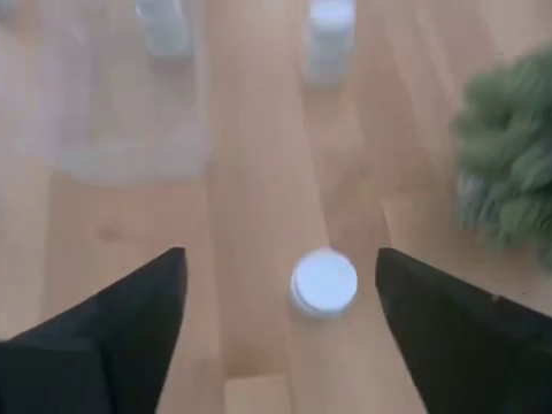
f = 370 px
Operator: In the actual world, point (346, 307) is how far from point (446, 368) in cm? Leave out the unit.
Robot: 21.1
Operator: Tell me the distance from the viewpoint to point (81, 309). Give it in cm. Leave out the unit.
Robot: 6.4
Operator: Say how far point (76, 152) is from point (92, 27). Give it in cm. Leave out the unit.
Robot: 14.6
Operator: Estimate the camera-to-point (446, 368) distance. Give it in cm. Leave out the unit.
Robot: 7.6
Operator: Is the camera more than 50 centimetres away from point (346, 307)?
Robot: No
